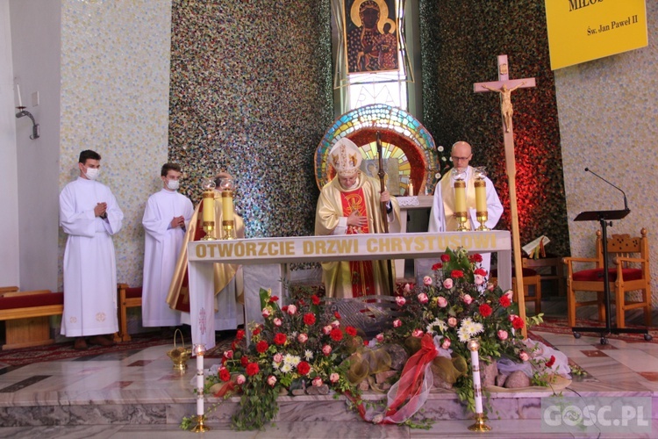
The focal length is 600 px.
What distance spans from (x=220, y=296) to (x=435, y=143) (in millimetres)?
5523

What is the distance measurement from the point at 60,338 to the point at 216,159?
2.90 meters

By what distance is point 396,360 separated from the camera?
373 centimetres

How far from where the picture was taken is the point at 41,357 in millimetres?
5605

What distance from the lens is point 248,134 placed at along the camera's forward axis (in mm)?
8531

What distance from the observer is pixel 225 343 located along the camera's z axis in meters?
5.91

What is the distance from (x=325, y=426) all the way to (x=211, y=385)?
0.77 metres

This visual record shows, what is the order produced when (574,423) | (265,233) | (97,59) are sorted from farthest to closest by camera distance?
(265,233) → (97,59) → (574,423)

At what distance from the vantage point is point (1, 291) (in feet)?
22.5

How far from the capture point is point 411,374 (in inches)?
138

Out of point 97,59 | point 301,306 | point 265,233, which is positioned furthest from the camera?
point 265,233

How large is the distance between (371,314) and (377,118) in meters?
5.69

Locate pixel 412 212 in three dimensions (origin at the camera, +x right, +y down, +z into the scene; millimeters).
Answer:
(1521, -135, 10828)

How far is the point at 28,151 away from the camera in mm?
7156

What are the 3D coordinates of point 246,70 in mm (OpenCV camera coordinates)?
(-1183, -2122, 8516)

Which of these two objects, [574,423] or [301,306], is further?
[301,306]

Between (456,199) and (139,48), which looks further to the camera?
(139,48)

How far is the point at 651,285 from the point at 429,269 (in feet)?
10.6

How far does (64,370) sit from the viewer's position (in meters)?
4.74

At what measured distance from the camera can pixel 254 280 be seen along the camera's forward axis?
4473 millimetres

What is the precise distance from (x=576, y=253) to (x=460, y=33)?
13.2ft

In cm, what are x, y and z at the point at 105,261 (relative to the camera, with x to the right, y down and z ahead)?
(-240, 45, 642)
